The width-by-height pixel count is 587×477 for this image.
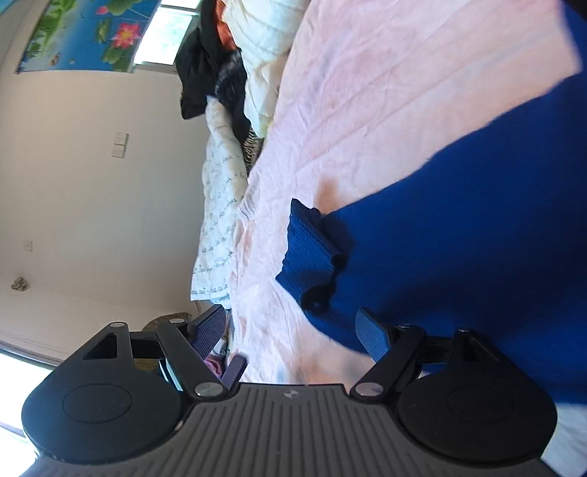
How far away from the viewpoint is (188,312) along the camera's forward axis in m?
2.10

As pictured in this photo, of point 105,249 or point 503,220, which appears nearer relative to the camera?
point 503,220

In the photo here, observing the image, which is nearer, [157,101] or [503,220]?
[503,220]

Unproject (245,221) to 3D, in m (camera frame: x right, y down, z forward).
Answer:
(-0.089, -0.048, 0.545)

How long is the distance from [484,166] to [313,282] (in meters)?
0.16

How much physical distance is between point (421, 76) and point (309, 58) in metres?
0.25

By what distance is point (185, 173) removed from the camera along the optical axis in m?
1.80

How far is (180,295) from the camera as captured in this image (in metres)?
2.04

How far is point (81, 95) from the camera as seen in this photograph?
1.29 m

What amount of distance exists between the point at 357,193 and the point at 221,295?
554mm

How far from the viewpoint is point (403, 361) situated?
2.74 inches

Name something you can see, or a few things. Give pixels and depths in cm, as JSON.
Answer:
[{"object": "blue garment", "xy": [477, 227], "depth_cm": 11.7}]

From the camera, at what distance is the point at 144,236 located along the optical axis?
180.6 centimetres

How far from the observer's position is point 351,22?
0.24m

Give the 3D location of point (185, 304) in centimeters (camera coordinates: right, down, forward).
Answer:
(-85.8, 47.9, 208.0)

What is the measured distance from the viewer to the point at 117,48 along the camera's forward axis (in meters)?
1.28

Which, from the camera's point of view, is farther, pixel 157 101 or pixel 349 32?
pixel 157 101

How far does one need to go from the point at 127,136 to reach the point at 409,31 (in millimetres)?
1944
